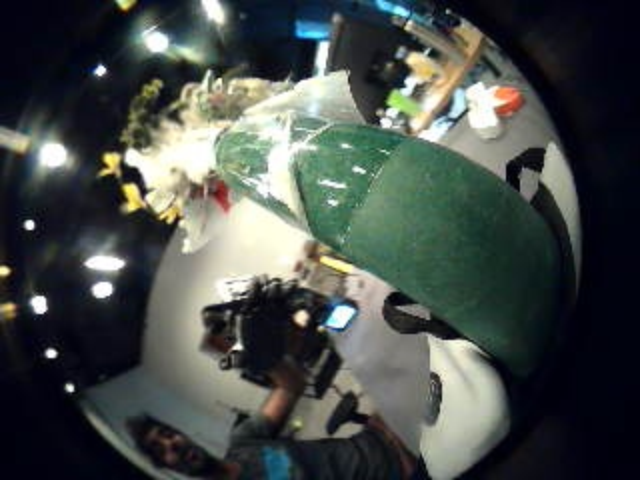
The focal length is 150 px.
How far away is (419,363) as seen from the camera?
0.20m
